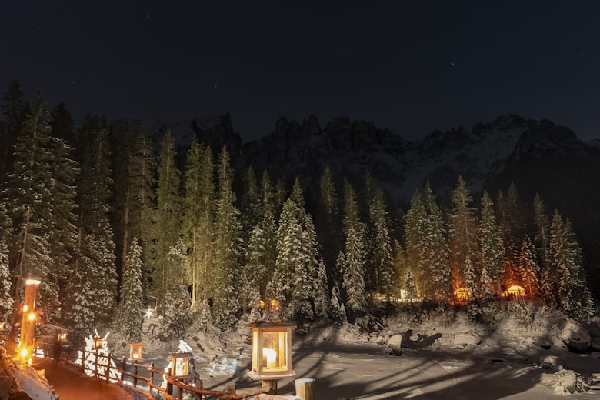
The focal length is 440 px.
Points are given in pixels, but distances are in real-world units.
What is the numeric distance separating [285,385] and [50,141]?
25.1 m

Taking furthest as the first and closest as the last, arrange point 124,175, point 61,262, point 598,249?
1. point 598,249
2. point 124,175
3. point 61,262

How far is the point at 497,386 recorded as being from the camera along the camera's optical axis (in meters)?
31.9

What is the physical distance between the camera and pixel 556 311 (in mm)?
50074

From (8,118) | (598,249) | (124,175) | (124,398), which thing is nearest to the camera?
(124,398)

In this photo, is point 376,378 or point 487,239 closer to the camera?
point 376,378

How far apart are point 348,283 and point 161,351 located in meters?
21.6

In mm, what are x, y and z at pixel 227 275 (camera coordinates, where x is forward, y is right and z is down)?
(44602, -7350, 7623)

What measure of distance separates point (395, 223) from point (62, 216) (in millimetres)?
50146

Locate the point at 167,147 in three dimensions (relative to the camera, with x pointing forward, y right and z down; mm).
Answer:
(49025, -14921, -5918)

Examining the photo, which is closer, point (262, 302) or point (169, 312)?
point (169, 312)

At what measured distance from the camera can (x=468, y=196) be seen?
197ft

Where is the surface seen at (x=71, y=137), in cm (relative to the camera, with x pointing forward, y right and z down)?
(4380, -2304, -633)

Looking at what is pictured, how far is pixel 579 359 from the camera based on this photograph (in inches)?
1637

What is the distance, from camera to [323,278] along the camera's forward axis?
48287 millimetres

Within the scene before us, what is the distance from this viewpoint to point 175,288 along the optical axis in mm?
42482

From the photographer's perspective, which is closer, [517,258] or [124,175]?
[124,175]

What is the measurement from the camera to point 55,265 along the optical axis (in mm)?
29975

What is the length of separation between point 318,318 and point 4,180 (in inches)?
1221

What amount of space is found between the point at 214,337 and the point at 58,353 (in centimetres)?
1713

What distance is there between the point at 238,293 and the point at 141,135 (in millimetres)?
19556

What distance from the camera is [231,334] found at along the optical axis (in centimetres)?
4265

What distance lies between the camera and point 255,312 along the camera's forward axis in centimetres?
4430
